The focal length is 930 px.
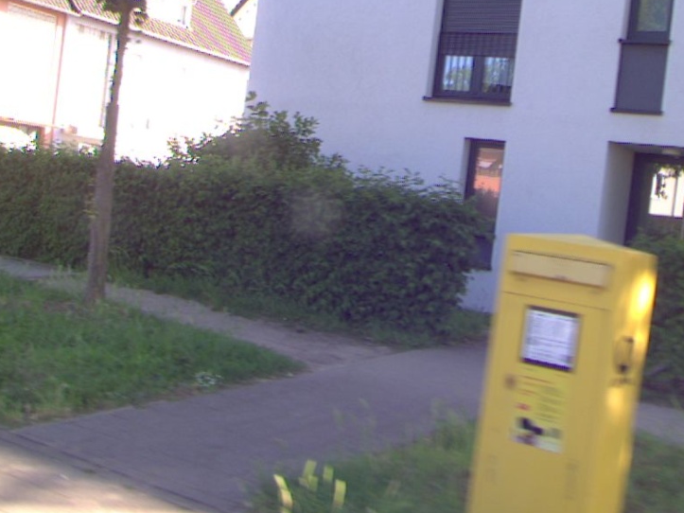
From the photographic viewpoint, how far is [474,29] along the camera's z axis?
46.3 ft

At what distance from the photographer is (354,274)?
993 cm

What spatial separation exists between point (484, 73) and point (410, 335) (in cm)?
592

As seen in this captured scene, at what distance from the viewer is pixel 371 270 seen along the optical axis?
9741mm

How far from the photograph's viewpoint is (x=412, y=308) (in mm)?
9481

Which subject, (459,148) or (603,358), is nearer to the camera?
(603,358)

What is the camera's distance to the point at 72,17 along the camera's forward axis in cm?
3525

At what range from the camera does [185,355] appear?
7.01 metres

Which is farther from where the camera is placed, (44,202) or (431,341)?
(44,202)

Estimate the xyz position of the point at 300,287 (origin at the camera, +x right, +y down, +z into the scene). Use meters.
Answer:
(-0.44, 0.31, 10.26)

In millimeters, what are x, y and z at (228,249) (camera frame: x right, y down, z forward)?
(-1307, -90, 11096)

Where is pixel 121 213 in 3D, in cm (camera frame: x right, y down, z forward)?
(-275, -54, 1207)

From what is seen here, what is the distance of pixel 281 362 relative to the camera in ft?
24.0

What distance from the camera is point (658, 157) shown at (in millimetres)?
13590

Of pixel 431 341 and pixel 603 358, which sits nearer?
pixel 603 358

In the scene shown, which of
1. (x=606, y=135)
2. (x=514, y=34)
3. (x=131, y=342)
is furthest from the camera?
(x=514, y=34)

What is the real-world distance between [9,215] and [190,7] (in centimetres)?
2892

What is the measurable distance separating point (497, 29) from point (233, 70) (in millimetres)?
30315

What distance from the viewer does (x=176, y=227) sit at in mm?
11490

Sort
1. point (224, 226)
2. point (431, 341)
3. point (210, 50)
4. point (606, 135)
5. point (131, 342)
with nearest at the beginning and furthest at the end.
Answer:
point (131, 342) < point (431, 341) < point (224, 226) < point (606, 135) < point (210, 50)

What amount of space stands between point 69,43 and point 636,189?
87.9 ft

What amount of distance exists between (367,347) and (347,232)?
1393 millimetres

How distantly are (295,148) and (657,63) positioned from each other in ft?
16.6
